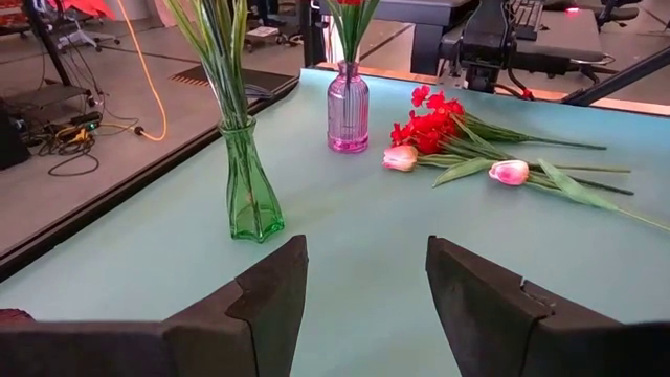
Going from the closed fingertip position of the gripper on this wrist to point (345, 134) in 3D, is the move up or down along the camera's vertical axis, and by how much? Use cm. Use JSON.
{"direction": "up", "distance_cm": 10.3}

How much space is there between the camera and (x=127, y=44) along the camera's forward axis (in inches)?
167.36

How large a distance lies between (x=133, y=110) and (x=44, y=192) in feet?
3.52

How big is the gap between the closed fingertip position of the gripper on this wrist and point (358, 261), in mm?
239

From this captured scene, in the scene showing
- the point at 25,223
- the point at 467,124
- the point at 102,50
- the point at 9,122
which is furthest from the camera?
the point at 102,50

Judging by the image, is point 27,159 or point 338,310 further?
point 27,159

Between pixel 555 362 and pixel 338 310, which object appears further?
pixel 338 310

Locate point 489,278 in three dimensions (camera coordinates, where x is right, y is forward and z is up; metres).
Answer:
(0.034, 0.075, -0.019)

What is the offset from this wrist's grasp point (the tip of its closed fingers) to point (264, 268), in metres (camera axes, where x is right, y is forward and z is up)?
(-0.028, -0.029, 0.001)

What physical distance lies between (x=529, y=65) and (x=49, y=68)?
12.703ft

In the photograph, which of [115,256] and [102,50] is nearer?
[115,256]

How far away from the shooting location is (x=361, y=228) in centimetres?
38.1

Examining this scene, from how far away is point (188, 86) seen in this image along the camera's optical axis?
309.9 centimetres

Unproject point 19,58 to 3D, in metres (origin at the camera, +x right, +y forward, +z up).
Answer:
(-3.182, 3.359, 1.332)

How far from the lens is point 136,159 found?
6.968 ft

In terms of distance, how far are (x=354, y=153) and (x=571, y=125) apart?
1.219 feet

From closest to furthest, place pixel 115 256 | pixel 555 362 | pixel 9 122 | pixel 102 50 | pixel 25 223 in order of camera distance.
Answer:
pixel 555 362
pixel 115 256
pixel 25 223
pixel 9 122
pixel 102 50

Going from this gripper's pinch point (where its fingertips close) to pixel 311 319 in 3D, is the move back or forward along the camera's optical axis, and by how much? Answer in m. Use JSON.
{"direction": "forward", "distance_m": 0.181}

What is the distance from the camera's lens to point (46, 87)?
8.935 ft

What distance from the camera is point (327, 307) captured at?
0.985ft

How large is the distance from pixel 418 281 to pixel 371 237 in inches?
2.83

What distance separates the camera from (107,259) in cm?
34.8

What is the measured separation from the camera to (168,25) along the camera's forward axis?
5.04m

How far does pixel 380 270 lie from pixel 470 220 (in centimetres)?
13.2

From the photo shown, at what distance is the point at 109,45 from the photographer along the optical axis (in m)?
4.18

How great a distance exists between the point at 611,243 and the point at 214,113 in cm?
269.5

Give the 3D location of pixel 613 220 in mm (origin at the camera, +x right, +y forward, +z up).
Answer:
(318, 387, -33)
